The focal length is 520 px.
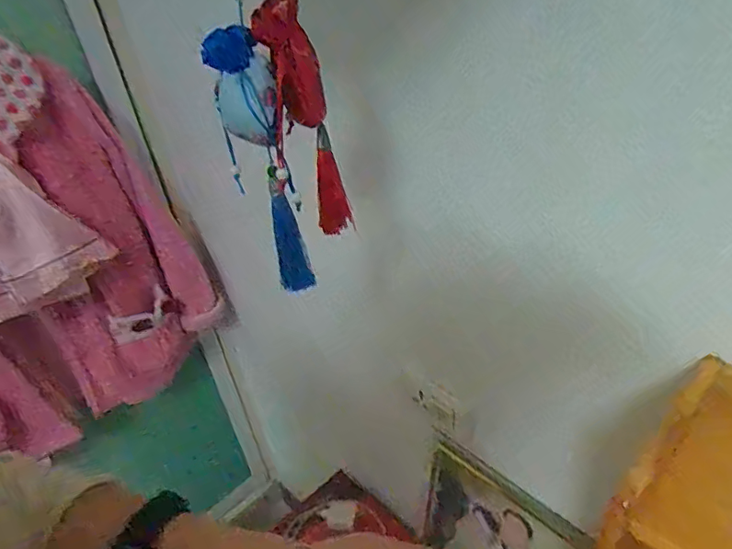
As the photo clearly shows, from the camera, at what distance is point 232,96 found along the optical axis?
1.044ft

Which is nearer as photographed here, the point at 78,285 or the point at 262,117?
the point at 262,117

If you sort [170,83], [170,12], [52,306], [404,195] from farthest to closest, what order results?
[52,306] > [404,195] > [170,83] > [170,12]

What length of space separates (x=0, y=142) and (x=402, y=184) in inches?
20.67

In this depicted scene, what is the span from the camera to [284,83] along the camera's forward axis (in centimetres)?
30.1

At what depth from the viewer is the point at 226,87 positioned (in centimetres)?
31.7

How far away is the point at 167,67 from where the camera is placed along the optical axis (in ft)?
1.193

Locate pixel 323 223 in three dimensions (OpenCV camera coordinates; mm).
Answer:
(-34, -40, 410)

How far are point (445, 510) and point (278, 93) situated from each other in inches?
25.36

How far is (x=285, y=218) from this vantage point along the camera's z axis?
0.383 m

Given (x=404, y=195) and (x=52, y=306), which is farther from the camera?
(x=52, y=306)

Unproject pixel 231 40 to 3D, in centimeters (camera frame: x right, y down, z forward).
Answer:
(-8.0, -13.9, 31.1)

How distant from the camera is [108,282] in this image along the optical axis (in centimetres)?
81.3

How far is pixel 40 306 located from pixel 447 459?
2.107ft

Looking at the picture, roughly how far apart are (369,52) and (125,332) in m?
0.632

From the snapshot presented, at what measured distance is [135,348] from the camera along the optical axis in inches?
35.44

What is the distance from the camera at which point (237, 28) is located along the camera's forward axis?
30.5 cm

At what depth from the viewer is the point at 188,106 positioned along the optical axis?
0.442m

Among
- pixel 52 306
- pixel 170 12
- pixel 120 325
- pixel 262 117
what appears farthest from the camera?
pixel 120 325

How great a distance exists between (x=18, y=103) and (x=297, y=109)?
1.822 feet

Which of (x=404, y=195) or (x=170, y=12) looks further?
(x=404, y=195)

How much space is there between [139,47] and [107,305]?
2.044ft
